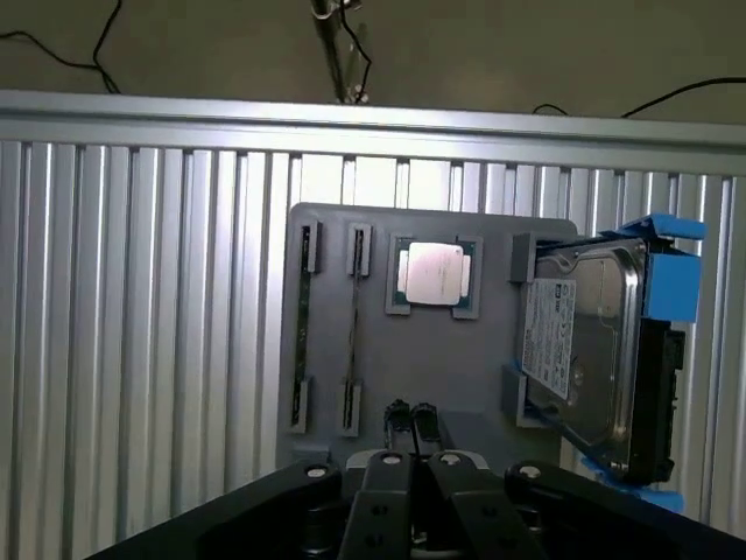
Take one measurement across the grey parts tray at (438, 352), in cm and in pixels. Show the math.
True size ~ 16.6 cm
Opposite edges: (282, 333), (514, 345)
Size in pixels = sqrt((514 - 282)**2 + (345 - 333)**2) = 232 px
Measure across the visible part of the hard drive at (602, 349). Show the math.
True size ~ 10.0 cm
Opposite edges: (602, 240), (602, 464)
Size in pixels = 464 - 240 = 224 px
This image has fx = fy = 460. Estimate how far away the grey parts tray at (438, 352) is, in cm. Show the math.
Depth = focal length * true size / size in pixels = 460 * 16.6 / 232 = 32.9 cm
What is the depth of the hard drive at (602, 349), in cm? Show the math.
Depth = focal length * true size / size in pixels = 460 * 10.0 / 224 = 20.5 cm
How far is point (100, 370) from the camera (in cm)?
34.2
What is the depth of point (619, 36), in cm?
117.1
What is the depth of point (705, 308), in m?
0.338
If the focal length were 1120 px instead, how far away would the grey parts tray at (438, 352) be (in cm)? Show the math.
Depth = focal length * true size / size in pixels = 1120 * 16.6 / 232 = 80.1 cm
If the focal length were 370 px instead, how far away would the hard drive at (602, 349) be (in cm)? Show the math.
Depth = focal length * true size / size in pixels = 370 * 10.0 / 224 = 16.5 cm
